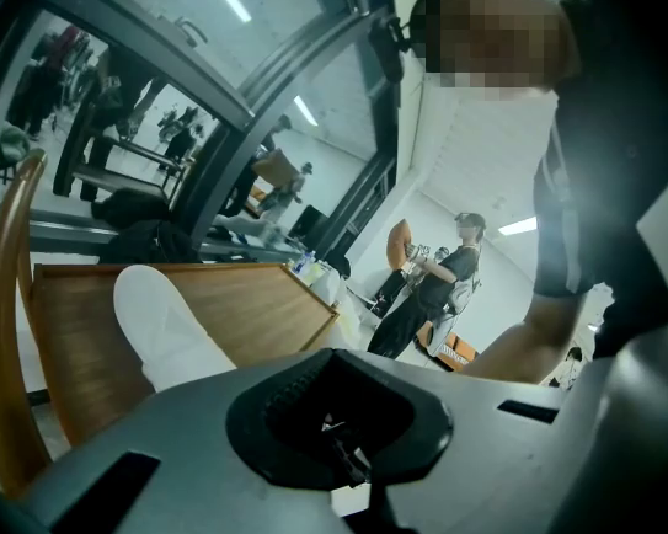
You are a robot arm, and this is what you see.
[INFO] pixel (346, 172) distance from lens: 2.1 m
[INFO] farthest of pixel (245, 382) and the slipper at (166, 331): the slipper at (166, 331)
[INFO] pixel (335, 185) depth (from camera): 2.1 m
[INFO] depth reading for pixel (214, 164): 0.6 m
